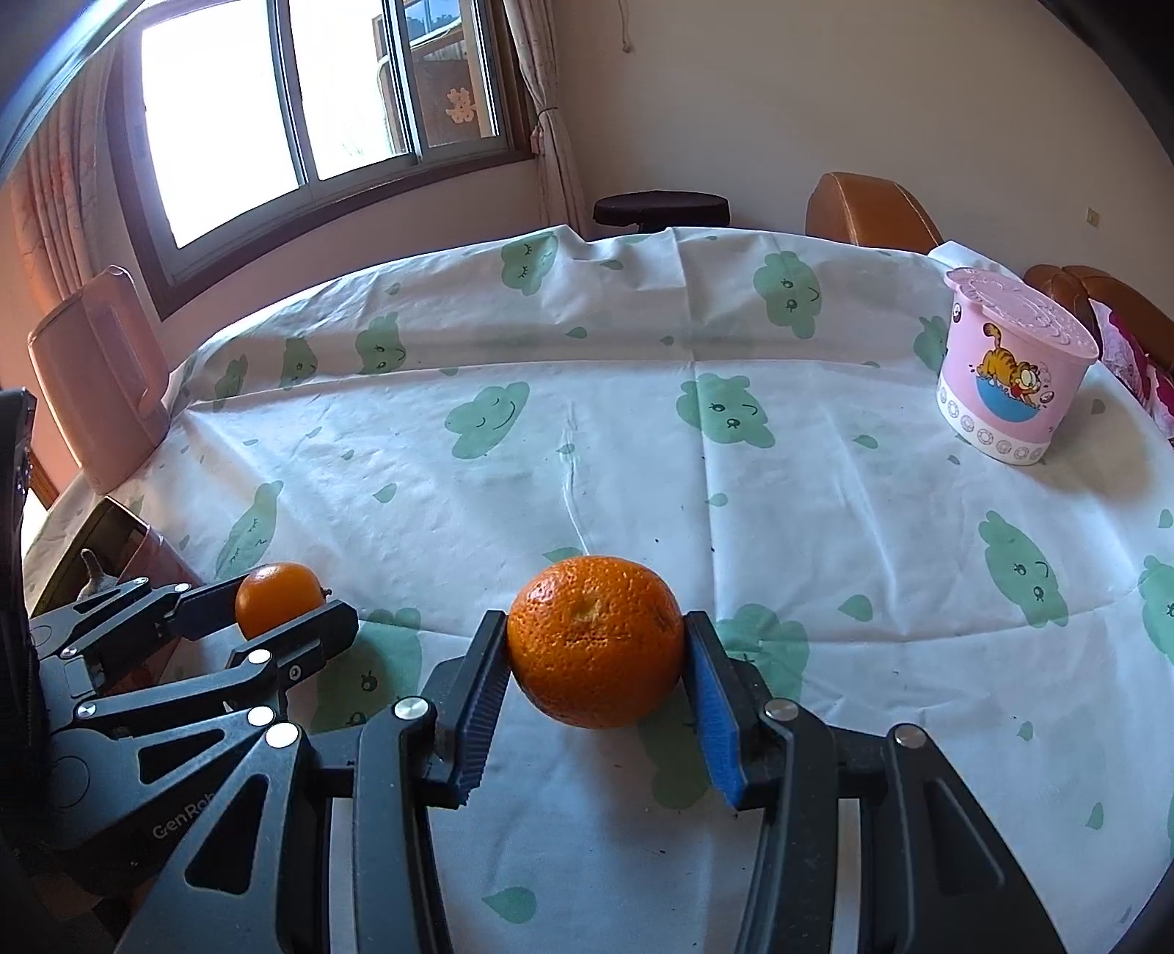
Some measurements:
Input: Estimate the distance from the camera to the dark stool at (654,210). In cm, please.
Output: About 151.0 cm.
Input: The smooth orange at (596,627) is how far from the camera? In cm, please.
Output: Looks like 9.8 cm.
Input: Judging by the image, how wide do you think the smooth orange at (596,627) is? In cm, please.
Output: My estimate is 4.2 cm.
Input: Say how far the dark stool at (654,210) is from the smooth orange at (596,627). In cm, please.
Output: Somewhere around 187.4 cm.
